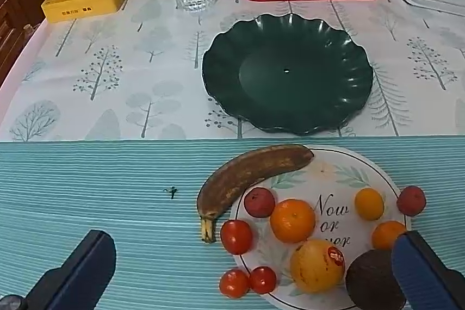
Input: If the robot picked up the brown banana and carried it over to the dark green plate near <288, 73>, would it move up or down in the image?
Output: up
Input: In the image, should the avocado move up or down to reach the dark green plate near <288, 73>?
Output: up
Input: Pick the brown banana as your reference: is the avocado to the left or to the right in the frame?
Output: right
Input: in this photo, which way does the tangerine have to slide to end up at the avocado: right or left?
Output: right
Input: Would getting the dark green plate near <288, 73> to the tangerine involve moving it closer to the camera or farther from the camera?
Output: closer
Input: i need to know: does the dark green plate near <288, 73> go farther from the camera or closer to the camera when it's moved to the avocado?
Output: closer
